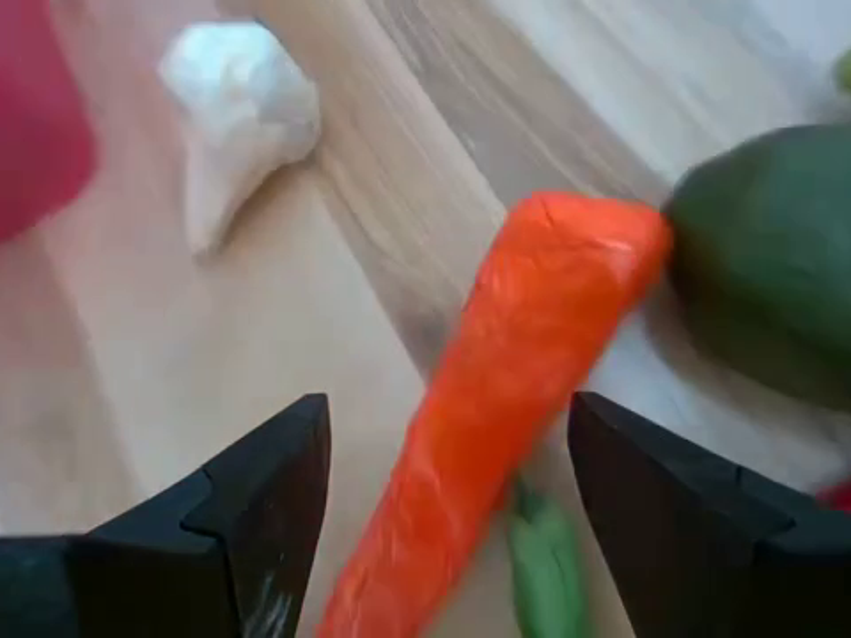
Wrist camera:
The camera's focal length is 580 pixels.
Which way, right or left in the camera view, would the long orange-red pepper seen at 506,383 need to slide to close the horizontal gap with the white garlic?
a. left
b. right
a
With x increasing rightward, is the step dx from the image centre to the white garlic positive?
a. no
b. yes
a
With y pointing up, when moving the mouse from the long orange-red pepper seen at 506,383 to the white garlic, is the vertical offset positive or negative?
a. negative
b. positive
b
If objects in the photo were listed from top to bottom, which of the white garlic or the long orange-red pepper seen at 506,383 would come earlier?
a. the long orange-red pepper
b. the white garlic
b
